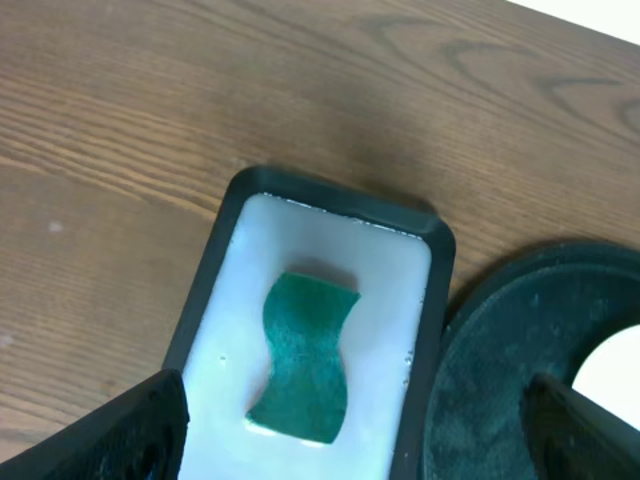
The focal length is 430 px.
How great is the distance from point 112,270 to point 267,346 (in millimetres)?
137

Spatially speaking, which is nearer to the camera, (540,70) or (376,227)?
(376,227)

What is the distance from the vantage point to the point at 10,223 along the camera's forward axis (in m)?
0.36

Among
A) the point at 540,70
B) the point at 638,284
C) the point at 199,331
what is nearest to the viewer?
the point at 199,331

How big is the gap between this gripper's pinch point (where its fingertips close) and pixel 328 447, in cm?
26.3

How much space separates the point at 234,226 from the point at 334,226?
84mm

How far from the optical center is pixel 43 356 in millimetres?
335

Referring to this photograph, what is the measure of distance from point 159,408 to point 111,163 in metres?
0.35

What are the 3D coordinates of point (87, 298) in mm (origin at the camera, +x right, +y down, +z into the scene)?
(-180, 45, 350)

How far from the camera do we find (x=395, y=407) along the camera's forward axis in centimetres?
33.8

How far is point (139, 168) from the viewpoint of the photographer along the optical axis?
0.38 m

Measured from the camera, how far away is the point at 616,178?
1.378ft

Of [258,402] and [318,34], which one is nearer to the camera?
[258,402]

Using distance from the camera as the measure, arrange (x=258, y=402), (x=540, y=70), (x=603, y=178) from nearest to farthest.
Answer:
(x=258, y=402) → (x=603, y=178) → (x=540, y=70)

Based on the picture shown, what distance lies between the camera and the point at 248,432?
0.33 m

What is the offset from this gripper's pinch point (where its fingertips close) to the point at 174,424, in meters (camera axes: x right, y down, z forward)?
(-0.037, 0.005, -0.002)

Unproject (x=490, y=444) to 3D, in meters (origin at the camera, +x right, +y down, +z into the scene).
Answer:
(0.136, 0.164, 0.335)

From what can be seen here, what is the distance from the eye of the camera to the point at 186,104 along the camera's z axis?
0.41m

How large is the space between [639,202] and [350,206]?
0.30m

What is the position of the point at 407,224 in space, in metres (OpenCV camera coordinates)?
(0.075, -0.013, 0.366)

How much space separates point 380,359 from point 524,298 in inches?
5.59

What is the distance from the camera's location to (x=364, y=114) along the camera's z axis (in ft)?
1.37

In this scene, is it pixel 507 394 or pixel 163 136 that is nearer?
pixel 507 394

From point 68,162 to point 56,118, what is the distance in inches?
1.75

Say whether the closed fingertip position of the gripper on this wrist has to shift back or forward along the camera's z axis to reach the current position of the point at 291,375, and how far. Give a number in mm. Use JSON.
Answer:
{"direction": "forward", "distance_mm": 221}

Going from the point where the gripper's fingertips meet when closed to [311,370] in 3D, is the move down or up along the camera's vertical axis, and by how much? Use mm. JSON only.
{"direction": "down", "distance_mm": 61}

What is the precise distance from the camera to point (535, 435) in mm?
86
